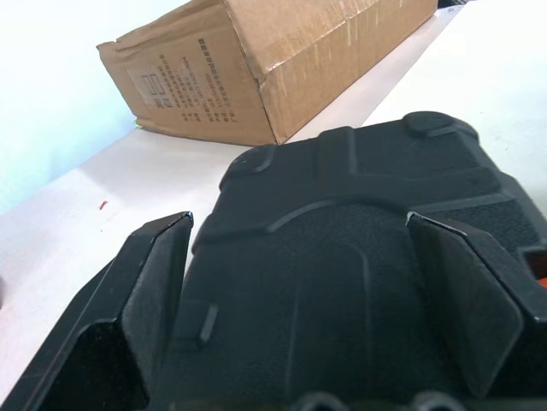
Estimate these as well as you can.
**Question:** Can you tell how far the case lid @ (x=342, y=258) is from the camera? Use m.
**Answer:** 0.106 m

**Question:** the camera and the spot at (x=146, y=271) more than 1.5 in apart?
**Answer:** yes

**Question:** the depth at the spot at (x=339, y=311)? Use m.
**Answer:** 0.093 m

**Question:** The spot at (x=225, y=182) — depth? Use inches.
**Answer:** 7.0 in

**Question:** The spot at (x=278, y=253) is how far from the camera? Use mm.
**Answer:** 116 mm

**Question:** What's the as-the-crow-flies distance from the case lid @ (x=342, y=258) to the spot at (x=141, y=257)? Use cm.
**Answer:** 6.1 cm

